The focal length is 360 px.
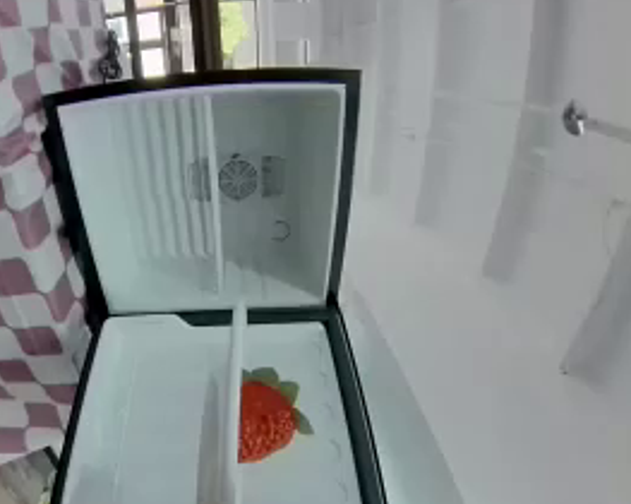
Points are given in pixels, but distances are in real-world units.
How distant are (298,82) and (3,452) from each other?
903mm

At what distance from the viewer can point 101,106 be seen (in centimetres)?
45.9

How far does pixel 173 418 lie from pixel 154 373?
0.090 m

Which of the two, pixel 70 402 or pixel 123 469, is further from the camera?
pixel 70 402

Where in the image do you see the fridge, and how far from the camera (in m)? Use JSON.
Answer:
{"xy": [197, 188], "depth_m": 0.737}

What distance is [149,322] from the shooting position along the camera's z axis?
534 millimetres

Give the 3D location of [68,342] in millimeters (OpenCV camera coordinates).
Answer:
(-407, 136, 496)

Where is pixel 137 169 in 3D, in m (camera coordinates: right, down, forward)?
(-0.348, -0.182, 0.688)

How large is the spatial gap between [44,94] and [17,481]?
1743mm

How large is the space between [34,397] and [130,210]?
1.451 ft

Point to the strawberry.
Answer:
(267, 418)

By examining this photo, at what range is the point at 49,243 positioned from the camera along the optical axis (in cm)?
46.7

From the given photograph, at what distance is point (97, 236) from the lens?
0.546 meters

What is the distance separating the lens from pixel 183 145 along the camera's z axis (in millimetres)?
696

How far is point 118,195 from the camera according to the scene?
677mm

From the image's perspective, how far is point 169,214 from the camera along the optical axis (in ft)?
2.437

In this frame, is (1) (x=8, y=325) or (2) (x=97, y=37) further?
(2) (x=97, y=37)

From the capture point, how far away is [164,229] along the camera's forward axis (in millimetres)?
752

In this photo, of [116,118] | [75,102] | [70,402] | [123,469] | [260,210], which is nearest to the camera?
[123,469]
